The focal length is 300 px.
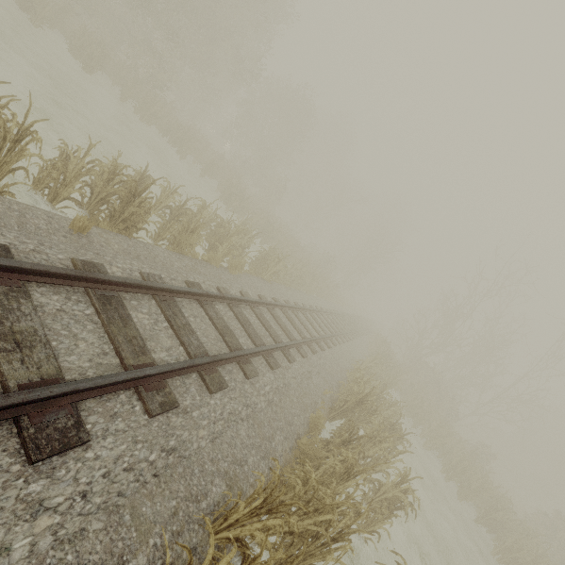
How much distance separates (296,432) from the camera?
625cm

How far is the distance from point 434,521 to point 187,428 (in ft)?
39.7

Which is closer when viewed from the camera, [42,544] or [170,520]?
[42,544]

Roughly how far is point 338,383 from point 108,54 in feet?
69.9

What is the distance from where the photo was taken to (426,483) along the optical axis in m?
13.3

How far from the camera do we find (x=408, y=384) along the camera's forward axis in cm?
2380

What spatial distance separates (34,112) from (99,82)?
37.0 feet

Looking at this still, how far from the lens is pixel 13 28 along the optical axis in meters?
12.6

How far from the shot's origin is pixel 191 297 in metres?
6.01

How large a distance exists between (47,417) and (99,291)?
6.36 feet

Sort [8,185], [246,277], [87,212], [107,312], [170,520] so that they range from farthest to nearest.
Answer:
[246,277] > [87,212] > [8,185] > [107,312] > [170,520]

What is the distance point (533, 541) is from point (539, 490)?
33307 mm

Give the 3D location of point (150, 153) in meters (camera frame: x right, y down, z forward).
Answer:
(-6.96, -6.79, 15.89)

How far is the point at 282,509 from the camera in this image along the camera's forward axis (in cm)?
413

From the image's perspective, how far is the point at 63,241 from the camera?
4564 millimetres

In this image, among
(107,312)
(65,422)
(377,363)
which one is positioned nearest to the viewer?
(65,422)

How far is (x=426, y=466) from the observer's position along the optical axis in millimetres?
15179

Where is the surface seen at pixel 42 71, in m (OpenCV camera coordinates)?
(-9.47, -8.34, 11.89)

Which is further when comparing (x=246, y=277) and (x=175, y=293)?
(x=246, y=277)

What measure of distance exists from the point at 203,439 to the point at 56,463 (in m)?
1.85
